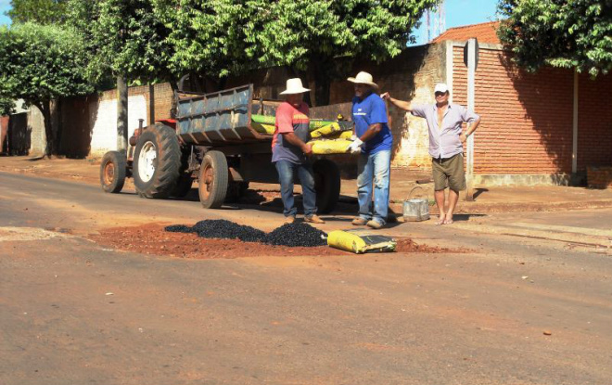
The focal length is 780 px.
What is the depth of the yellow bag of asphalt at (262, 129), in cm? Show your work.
Edge pixels: (251, 126), (274, 130)
Actual size ≈ 35.2 cm
Size in the image = sqrt((274 - 251)^2 + (130 - 126)^2) = 23 px
Distance from the camera = focal length * actual size / size in the image = 780 * 35.2 / 23 = 1193.7 cm
